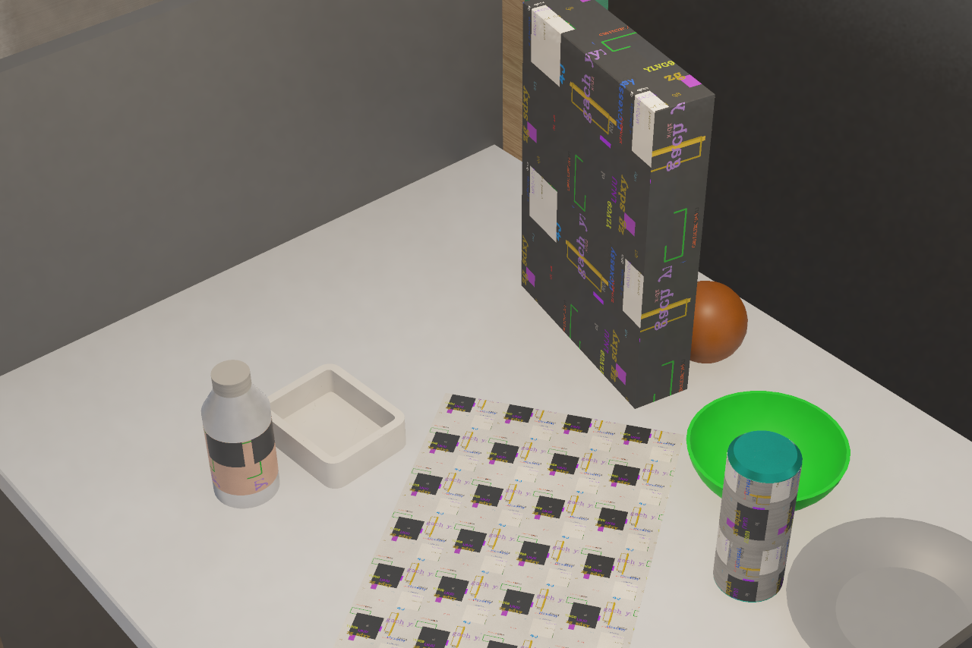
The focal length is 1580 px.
What's the range from the camera to the bottle at (239, 438)? -> 1.22 m.
As seen in the photo, which lies farther from the camera: the tray at (335, 426) or the can at (756, 515)? -> The tray.
How far back from the box at (613, 193) is the surface at (298, 275) along the optical axis? -> 0.24 m.
How far back from the lens is the surface at (515, 32)? -> 3.12 m.
Depth to the surface at (578, 262), please. -> 1.37 m.
What's the depth to the surface at (879, 633)? -> 1.16 m.
Determine whether the surface at (383, 602) is positioned at a distance of less than 2 m from the camera. Yes or no? -> Yes.
Camera distance of the surface at (694, 334)? -> 1.36 m.
